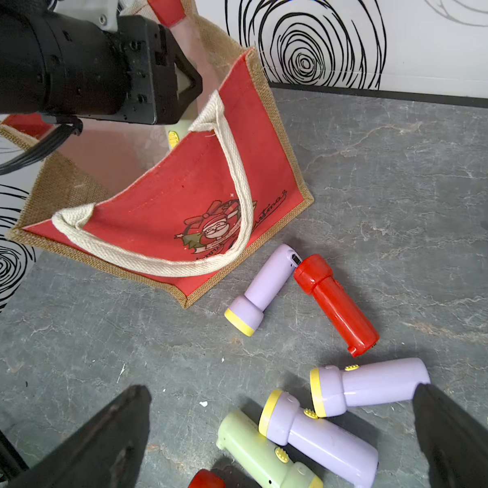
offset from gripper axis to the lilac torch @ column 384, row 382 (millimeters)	right: 104 / down: 158
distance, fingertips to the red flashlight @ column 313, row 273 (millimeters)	246
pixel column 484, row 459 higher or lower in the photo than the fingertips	lower
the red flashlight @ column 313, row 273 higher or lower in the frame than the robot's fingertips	higher
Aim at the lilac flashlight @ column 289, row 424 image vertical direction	down
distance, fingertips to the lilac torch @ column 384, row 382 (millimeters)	230
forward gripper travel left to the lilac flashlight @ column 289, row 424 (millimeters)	115
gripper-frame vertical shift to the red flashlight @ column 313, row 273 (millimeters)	down: 94
